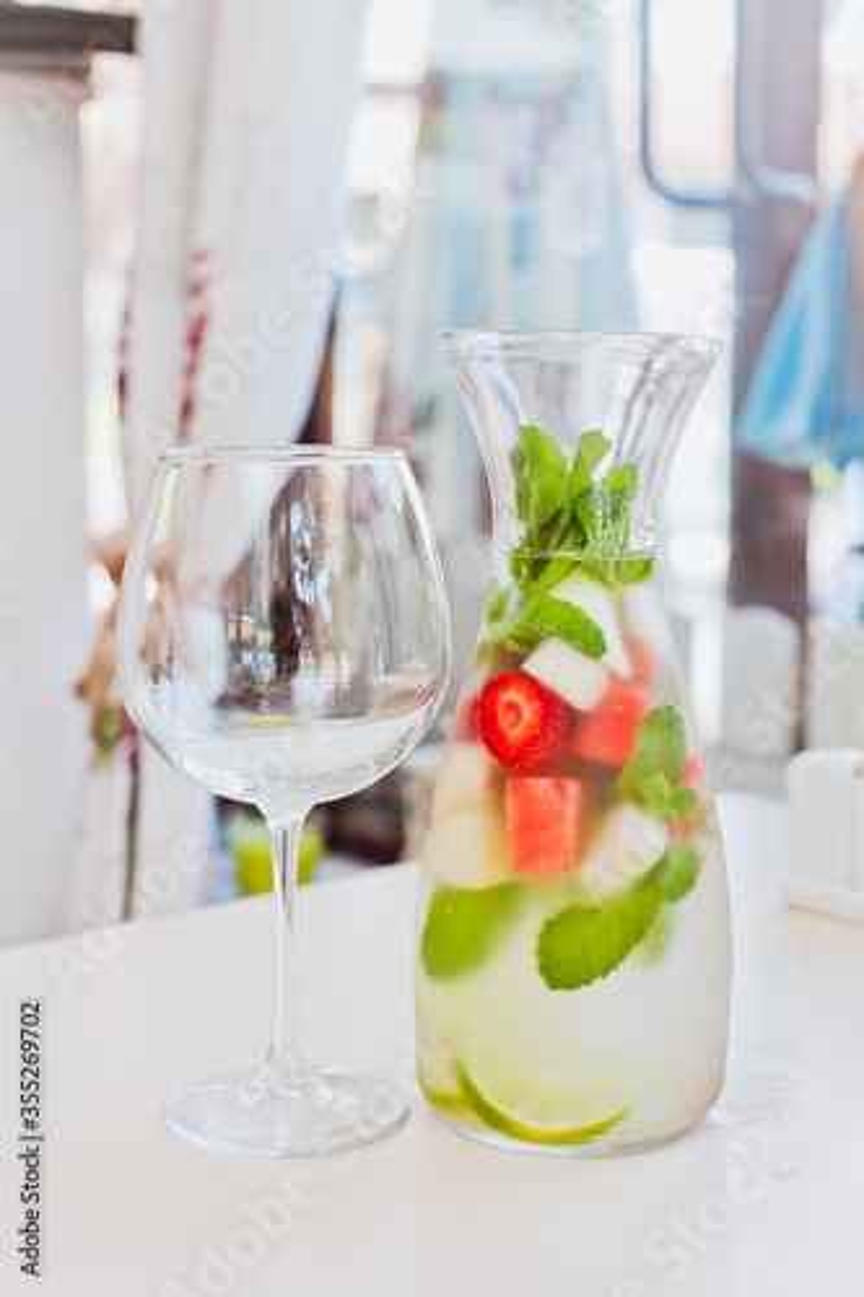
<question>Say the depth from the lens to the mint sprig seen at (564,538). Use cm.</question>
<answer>79.9 centimetres</answer>
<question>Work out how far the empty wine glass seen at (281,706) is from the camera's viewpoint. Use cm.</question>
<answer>78.0 centimetres</answer>
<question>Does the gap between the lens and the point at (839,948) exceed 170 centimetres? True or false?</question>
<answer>false</answer>
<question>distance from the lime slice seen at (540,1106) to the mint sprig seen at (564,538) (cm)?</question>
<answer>17.6 centimetres</answer>
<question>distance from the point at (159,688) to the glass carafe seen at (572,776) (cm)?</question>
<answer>12.9 centimetres</answer>
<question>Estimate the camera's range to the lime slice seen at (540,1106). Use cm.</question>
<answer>79.8 centimetres</answer>
